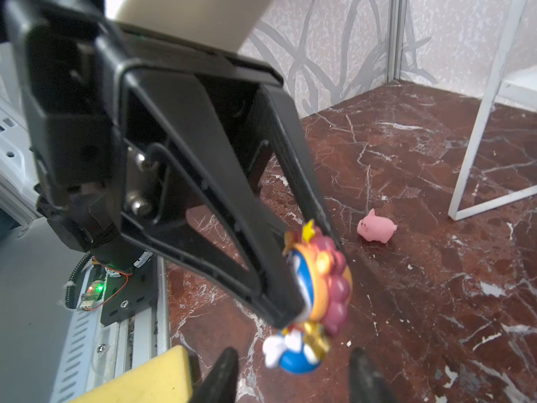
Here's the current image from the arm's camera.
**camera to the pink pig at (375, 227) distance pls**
Approx. 31.7 centimeters.

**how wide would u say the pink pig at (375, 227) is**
Approx. 4.1 centimeters.

